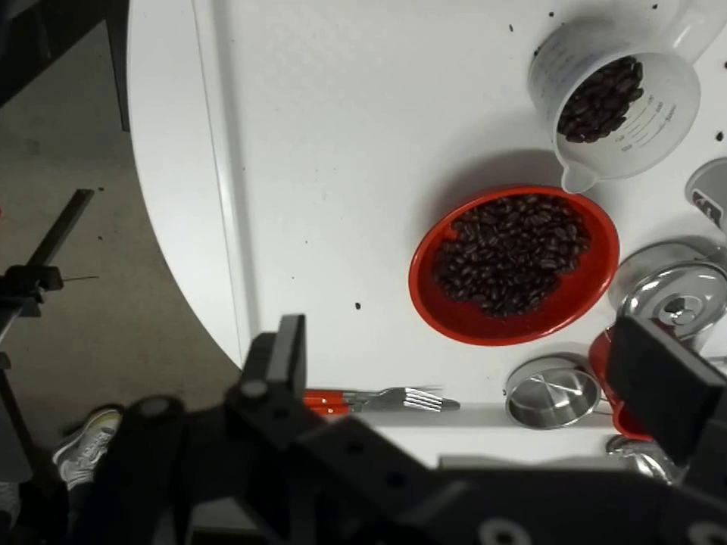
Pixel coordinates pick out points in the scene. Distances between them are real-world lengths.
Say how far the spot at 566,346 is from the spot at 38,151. It's about 120.2 cm.
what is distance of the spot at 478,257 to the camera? 48.2 cm, roughly.
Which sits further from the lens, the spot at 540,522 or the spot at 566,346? The spot at 566,346, I'd say.
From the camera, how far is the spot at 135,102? Roughly 40.4 cm from the viewpoint.
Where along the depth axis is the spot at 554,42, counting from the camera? Roughly 37.2 cm.
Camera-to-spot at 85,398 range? 174.9 cm, roughly.
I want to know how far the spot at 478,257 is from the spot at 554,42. Straight line: 18.0 cm.
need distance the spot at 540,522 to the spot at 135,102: About 40.9 cm apart.
